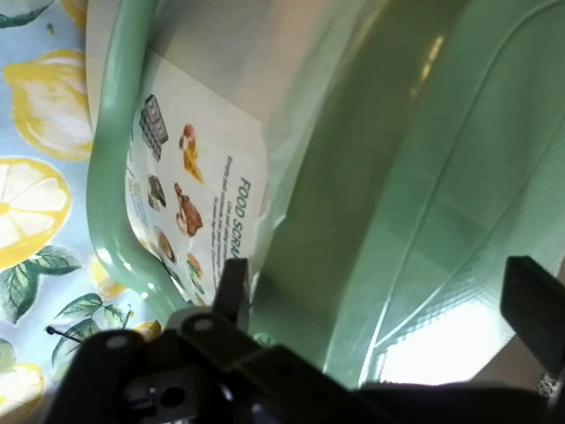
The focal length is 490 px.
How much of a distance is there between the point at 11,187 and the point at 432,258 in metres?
0.240

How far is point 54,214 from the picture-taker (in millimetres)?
305

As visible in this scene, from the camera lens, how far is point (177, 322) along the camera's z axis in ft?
0.387

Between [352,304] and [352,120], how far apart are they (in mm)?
48

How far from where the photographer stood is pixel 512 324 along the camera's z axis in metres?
0.154

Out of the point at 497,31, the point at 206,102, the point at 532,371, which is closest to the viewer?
the point at 497,31

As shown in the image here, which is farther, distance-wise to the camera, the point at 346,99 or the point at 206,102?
the point at 206,102

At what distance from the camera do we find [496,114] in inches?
4.74

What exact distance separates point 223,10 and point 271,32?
0.092ft

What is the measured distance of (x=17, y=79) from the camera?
248mm

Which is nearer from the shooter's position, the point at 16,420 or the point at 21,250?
the point at 21,250

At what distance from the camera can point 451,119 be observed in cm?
11.3

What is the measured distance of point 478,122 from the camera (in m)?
0.118

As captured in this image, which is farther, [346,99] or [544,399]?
[346,99]

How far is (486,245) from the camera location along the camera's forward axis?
0.490 ft

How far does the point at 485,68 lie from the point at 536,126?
3.3 cm

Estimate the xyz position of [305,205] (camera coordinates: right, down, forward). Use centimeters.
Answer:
(0.6, -0.2, 12.4)

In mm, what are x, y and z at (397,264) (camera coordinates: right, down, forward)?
(31, 14, 129)

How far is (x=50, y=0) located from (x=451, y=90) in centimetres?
21.5

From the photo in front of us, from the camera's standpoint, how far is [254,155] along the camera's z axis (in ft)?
0.477

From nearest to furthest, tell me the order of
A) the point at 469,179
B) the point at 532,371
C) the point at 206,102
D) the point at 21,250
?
the point at 469,179 → the point at 206,102 → the point at 21,250 → the point at 532,371

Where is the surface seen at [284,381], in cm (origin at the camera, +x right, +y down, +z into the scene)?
(0.0, 3.1, 8.8)
